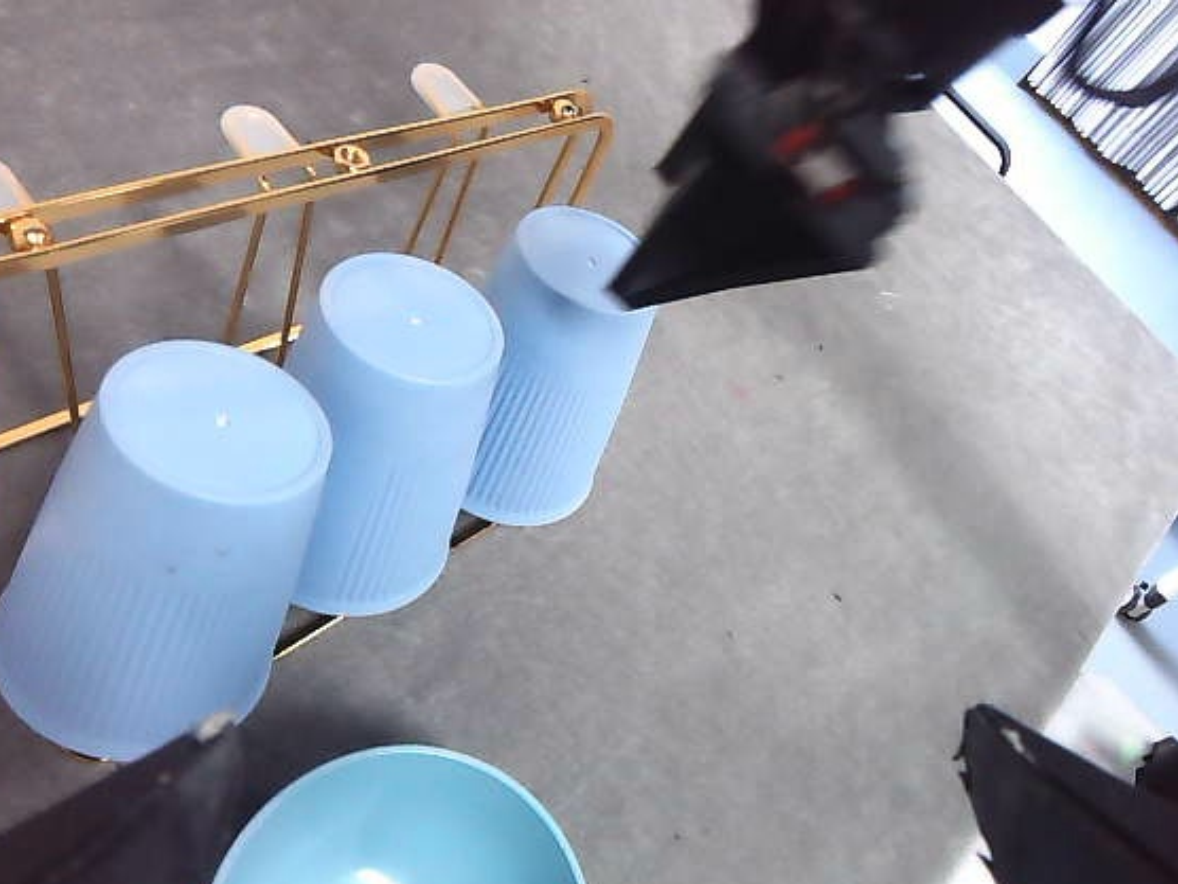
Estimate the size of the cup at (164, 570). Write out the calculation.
True size ≈ 12.9 cm
Endpoints: (82, 752), (260, 360)
Size in the image = sqrt((260 - 82)^2 + (752 - 360)^2) = 431 px
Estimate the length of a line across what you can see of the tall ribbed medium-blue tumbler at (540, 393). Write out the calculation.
True size ≈ 12.4 cm
Endpoints: (498, 520), (599, 217)
Size in the image = sqrt((599 - 498)^2 + (520 - 217)^2) = 319 px
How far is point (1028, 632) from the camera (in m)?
0.570
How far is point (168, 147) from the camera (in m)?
0.482
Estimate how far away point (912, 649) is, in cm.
52.2
